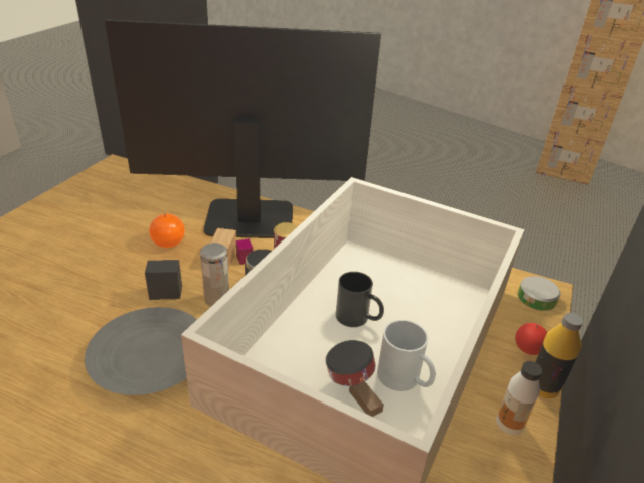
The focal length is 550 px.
The camera is separated from the can at (350, 362) by 92.9 centimeters.
Between the bottle at (519, 399) and pixel (293, 296), the greater distance from the camera belongs to pixel (293, 296).
Seen from the camera, pixel (288, 58) lies at a depth of 118.0 centimeters.
Measured from the camera, pixel (393, 225) is 127.4 centimeters away.
The camera depth at pixel (436, 347) is 107.9 centimeters.
The camera sees pixel (218, 200) at a depth of 146.9 centimeters.
In camera coordinates, pixel (40, 327) has a depth of 106.9 centimeters.
